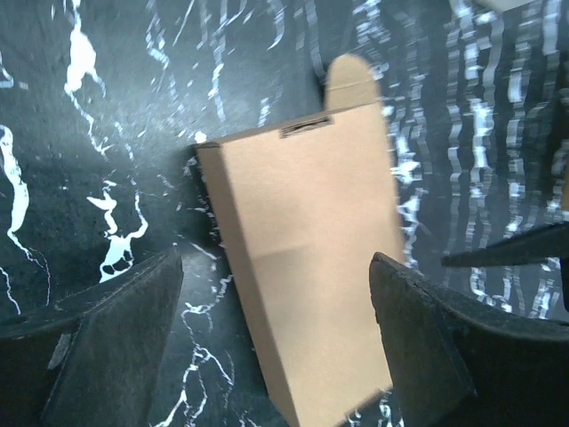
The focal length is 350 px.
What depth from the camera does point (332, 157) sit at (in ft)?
0.59

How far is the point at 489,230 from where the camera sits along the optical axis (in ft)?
1.14

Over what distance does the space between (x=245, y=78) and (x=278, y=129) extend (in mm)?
62

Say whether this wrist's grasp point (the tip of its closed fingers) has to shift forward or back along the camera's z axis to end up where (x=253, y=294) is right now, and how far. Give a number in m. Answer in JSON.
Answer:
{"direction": "forward", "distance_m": 0.035}

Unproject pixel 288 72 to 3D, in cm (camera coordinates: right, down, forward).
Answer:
(0.7, -9.0, 21.9)

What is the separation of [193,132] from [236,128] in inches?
1.04

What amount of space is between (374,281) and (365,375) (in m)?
0.11

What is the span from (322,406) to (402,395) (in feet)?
0.36

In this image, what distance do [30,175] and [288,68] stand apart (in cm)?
15.4

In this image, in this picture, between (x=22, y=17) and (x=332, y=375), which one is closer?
(x=22, y=17)

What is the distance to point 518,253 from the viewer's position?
0.22 meters

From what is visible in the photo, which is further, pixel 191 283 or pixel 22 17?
pixel 191 283

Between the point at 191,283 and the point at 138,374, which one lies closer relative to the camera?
the point at 138,374

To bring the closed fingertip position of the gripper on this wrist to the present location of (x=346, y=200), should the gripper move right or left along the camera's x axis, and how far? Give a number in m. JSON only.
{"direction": "right", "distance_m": 0.039}

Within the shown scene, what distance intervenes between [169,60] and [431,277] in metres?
0.28

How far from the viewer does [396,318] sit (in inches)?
4.49

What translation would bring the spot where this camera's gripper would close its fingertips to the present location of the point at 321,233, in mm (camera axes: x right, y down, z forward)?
(25, -10, 35)

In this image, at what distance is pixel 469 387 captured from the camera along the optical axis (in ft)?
0.23

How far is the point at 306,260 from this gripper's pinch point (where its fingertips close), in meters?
0.04

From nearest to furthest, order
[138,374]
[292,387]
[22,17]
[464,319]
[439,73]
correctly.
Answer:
[464,319] < [138,374] < [22,17] < [292,387] < [439,73]

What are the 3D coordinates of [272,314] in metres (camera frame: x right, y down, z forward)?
(-0.003, 0.050, 0.178)

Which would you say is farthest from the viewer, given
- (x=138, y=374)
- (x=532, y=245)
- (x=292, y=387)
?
(x=532, y=245)

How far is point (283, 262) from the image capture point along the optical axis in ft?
0.58

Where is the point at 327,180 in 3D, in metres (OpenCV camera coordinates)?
(0.026, -0.018, 0.181)

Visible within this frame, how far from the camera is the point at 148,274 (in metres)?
0.11

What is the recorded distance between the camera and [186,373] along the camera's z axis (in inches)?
8.53

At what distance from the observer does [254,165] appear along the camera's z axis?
16.1 centimetres
